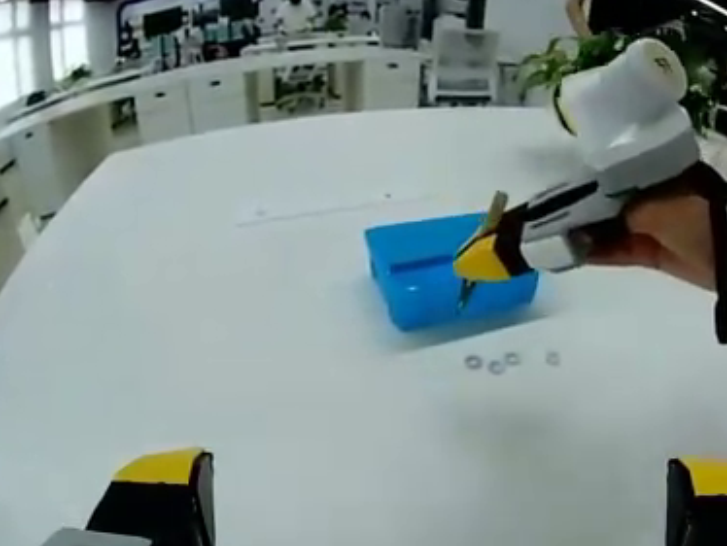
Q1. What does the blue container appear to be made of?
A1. It appears to be made of plastic.

Q2. Work out how far the washers at 494,366 is from the camera's viewpoint. Report lengths in meters.
A2. around 0.345 m

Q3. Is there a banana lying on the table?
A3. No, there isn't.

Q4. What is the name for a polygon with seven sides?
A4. A polygon with seven sides is called a heptagon.

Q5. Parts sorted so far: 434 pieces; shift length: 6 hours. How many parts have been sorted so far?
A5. 434 pieces

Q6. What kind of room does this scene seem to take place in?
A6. It seems to be an office or lab with desks and chairs in the background.

